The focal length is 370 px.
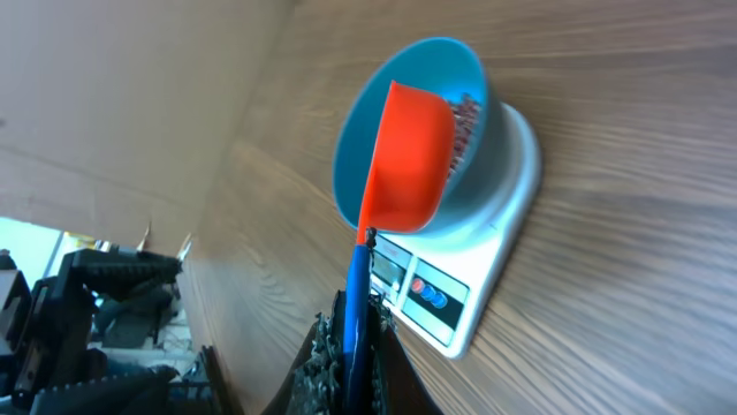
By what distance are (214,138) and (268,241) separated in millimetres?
460

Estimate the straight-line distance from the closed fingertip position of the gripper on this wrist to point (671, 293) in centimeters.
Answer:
22.4

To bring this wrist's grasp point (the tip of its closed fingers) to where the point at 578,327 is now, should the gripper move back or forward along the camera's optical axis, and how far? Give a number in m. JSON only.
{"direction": "forward", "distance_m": 0.159}

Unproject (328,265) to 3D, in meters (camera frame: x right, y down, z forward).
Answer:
(-0.049, 0.079, 0.496)

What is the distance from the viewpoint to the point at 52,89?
2.545ft

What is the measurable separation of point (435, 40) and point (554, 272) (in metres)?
0.201

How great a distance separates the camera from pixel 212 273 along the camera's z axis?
2.678 feet

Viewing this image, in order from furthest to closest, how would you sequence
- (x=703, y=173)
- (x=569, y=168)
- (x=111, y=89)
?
(x=111, y=89)
(x=569, y=168)
(x=703, y=173)

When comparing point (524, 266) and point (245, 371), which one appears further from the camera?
point (245, 371)

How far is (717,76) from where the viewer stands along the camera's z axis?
23.8 centimetres

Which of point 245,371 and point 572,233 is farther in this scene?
point 245,371

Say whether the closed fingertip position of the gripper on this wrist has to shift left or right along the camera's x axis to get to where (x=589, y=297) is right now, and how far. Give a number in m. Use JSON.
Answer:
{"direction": "right", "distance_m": 0.153}

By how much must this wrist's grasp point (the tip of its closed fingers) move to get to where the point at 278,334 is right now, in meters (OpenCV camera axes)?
(-0.126, 0.151, 0.444)

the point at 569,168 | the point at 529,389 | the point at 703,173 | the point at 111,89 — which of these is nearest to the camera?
the point at 703,173

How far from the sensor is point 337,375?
0.068 m

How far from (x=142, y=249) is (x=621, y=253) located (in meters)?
1.056

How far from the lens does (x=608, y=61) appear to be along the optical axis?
0.966 feet

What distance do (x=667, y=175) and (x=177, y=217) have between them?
1.031 meters

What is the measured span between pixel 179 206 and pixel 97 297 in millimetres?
707

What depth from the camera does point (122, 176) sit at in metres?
0.902

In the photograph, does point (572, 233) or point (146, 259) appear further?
point (146, 259)

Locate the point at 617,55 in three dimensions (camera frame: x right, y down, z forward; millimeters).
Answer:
(198, -118, 290)

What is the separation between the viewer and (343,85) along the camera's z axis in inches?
24.50

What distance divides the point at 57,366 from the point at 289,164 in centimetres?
46.2

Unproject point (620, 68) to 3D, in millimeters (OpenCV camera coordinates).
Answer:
(196, -106, 286)

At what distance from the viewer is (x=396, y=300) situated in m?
0.365

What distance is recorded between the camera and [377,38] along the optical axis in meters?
0.588
